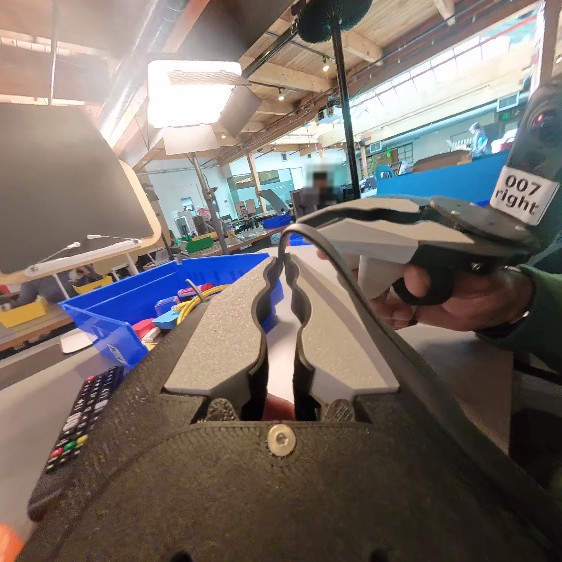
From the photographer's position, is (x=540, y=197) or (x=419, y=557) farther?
(x=540, y=197)

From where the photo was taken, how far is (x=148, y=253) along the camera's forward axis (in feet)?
7.16

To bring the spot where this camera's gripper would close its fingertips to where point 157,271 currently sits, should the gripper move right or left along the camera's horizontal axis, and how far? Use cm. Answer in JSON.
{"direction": "left", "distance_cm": 26.3}

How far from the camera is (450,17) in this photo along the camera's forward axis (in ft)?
12.32

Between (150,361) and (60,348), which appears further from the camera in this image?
(60,348)

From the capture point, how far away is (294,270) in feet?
0.39

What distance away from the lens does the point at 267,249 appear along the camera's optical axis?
3.133 ft

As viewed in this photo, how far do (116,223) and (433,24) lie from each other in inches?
252.64

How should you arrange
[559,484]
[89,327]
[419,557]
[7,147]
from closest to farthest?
[419,557], [559,484], [89,327], [7,147]

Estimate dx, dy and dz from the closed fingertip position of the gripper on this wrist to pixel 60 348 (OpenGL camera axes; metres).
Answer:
(-0.440, -0.152, -0.317)

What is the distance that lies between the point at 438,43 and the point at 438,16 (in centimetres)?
36.7

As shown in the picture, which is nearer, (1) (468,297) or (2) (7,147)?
(1) (468,297)

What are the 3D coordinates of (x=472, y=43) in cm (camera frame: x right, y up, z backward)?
(353.1, 437.2, -434.0)

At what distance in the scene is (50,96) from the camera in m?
2.97

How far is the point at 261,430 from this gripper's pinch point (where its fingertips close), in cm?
11.2

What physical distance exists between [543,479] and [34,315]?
91.60 inches

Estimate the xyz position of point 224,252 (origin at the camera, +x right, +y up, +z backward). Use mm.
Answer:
(-221, 110, -921)

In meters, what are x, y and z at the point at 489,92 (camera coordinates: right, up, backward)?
(4.193, 3.787, -4.740)

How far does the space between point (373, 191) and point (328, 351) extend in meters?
4.58

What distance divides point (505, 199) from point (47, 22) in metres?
4.18

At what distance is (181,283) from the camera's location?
0.54m

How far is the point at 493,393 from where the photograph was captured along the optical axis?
178 millimetres

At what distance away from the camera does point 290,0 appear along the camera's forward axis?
1.75m

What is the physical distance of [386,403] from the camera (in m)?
0.06

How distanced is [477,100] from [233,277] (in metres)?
7.13

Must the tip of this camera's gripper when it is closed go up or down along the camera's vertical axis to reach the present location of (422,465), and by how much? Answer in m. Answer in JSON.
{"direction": "down", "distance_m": 0.053}

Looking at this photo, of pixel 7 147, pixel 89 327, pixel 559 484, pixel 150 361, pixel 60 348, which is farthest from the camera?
pixel 7 147
